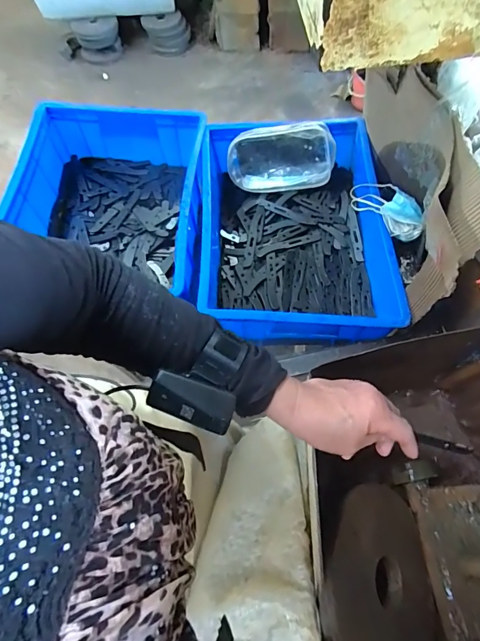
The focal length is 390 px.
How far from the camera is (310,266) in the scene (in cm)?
67.5

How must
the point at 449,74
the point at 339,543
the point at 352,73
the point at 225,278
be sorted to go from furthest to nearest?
the point at 352,73, the point at 225,278, the point at 449,74, the point at 339,543

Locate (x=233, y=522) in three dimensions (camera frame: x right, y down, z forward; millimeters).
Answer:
(-3, 258, 526)

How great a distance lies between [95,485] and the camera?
21.0cm

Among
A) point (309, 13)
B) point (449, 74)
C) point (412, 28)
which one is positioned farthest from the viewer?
point (449, 74)

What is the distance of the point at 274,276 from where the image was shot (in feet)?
2.211

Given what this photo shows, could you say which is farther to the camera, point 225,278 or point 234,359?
point 225,278

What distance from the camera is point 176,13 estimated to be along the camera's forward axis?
170.2cm

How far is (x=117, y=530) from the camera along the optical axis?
207 millimetres

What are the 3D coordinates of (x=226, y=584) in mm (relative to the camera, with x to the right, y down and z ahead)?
(-11, 322, 508)

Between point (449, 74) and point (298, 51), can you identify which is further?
point (298, 51)

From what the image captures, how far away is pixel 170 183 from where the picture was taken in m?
0.792

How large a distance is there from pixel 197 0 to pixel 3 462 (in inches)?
94.17

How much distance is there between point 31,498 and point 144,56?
2.176 meters

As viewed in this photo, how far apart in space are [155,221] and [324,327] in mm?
384

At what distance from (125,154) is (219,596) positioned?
766 mm

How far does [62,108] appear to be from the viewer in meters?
0.707

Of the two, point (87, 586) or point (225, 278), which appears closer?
point (87, 586)

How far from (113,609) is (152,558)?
0.082 feet

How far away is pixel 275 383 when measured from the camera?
34.7cm

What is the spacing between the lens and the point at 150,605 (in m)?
0.209

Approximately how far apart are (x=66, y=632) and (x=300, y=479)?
1.128 feet

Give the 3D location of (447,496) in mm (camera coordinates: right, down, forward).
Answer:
(252, 208, 453)
